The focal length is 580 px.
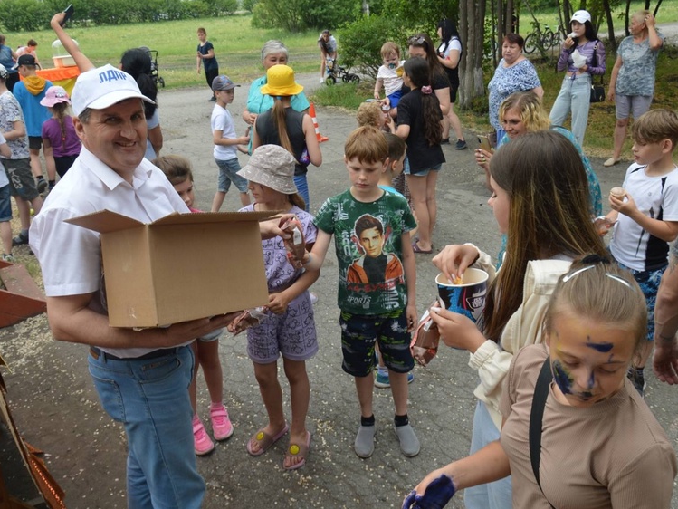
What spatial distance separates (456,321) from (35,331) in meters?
4.46

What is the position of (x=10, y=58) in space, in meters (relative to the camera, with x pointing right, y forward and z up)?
(-8.53, 15.09, 5.09)

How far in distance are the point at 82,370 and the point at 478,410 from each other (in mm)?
3418

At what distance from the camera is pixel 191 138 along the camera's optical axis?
1194 cm

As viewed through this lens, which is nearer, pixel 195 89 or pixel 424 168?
pixel 424 168

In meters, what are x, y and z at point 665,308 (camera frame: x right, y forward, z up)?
(1.32, 2.30, -0.22)

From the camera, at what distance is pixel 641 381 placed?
10.8 feet

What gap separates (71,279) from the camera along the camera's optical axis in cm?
199

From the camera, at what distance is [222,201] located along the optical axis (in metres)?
7.14

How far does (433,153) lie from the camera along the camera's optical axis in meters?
5.72

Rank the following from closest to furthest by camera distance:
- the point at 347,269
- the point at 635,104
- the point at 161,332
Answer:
the point at 161,332, the point at 347,269, the point at 635,104

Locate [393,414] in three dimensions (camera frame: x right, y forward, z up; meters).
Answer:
(0.35, 3.73, -1.03)

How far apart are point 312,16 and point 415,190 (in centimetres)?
3647

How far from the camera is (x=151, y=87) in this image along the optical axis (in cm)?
569

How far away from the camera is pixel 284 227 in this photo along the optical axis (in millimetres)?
2674

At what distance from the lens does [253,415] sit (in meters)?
3.84

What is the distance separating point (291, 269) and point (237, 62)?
25.0 m

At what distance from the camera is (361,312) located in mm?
3157

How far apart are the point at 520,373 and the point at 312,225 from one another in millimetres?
1754

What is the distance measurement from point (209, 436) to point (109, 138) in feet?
7.17

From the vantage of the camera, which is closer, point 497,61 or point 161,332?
point 161,332

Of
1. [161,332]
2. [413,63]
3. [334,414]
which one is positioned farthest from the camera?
[413,63]

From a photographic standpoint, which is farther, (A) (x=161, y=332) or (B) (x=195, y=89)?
(B) (x=195, y=89)
